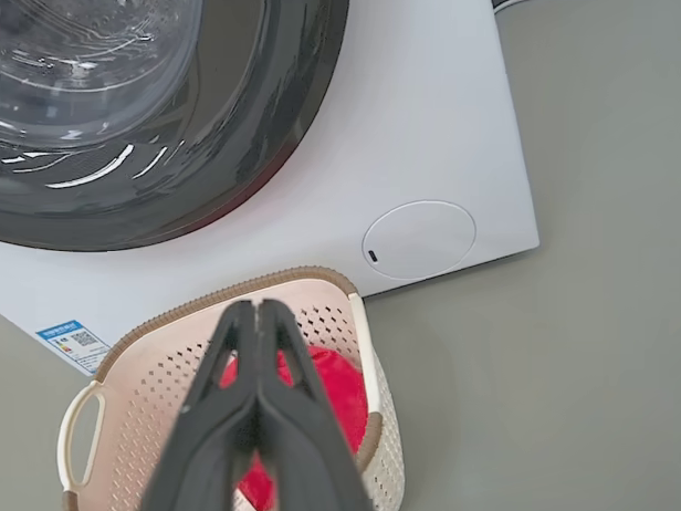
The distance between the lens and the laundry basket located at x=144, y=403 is 0.59 m.
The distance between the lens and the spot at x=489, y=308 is 0.61 m.
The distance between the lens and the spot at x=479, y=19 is 0.43 m.
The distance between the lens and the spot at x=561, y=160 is 0.71 m.
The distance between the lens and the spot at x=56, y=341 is 0.68 m.
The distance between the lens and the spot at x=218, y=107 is 0.42 m.
